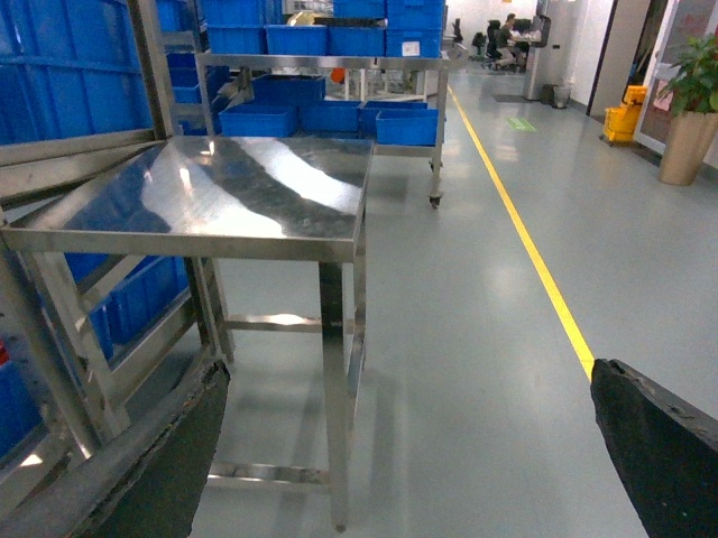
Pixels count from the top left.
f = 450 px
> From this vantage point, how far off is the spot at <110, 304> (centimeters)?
115.6 centimetres
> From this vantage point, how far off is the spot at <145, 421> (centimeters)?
7.8 centimetres
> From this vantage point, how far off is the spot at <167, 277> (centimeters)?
144.6 centimetres
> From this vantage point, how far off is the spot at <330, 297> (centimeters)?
72.4 centimetres
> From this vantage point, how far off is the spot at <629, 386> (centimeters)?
8.9 centimetres
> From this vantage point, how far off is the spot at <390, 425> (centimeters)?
136.1 centimetres
